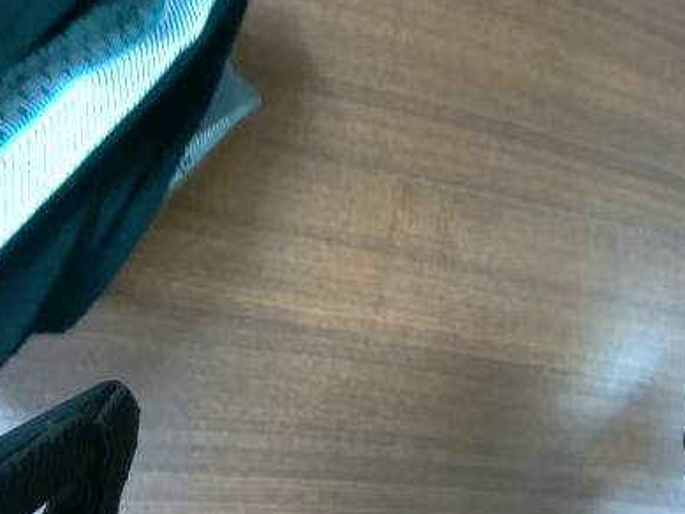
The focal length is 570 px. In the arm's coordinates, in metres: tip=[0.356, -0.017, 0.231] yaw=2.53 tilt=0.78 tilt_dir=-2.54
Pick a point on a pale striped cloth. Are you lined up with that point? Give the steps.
Pale striped cloth: at (44, 155)
Where the gripper would land if lowered vertically: (267, 378)
Gap right in the picture ≈ -0.089 m
Gap up in the picture ≈ 0.071 m
Picture right, in the arm's axes = (cos(yaw), sin(yaw)) = (cos(2.53), sin(2.53)) = (-0.819, 0.574)
Picture up, in the arm's axes = (-sin(yaw), cos(yaw)) = (-0.574, -0.819)
Move = gap right * picture right + gap up * picture up = -0.089 * (-0.819, 0.574) + 0.071 * (-0.574, -0.819) = (0.032, -0.109) m
New position = tip + move = (0.356, -0.017) + (0.032, -0.109) = (0.388, -0.126) m
Length of the move = sqrt(0.032^2 + (-0.109)^2) = 0.114 m
Lined up (within 0.02 m)? 0.114 >= 0.02, so no
